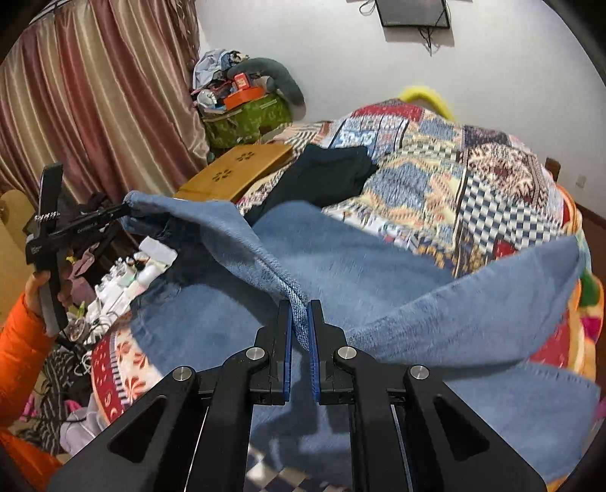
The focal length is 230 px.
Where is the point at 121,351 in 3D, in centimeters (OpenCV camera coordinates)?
(-19.8, 11.3, 19.1)

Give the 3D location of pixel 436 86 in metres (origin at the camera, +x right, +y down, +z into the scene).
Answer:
(0.809, -0.954, 0.918)

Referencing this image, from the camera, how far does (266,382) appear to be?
0.212 feet

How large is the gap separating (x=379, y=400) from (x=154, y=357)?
0.213m

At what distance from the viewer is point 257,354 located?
0.073m

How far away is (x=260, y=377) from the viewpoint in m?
0.067

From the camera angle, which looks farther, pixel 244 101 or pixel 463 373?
pixel 244 101

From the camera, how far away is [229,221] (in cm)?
15.0

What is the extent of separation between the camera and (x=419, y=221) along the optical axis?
31.1cm

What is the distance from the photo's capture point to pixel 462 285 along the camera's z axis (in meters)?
0.139

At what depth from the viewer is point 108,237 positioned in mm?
1013

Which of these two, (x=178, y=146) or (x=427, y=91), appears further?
(x=178, y=146)

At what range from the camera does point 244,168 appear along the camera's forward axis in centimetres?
76.5

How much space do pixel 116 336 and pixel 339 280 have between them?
0.275 metres

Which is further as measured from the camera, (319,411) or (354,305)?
(354,305)

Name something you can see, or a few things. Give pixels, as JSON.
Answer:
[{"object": "bed", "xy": [492, 177]}, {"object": "orange sleeve", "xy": [19, 356]}]

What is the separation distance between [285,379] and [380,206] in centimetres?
30.1
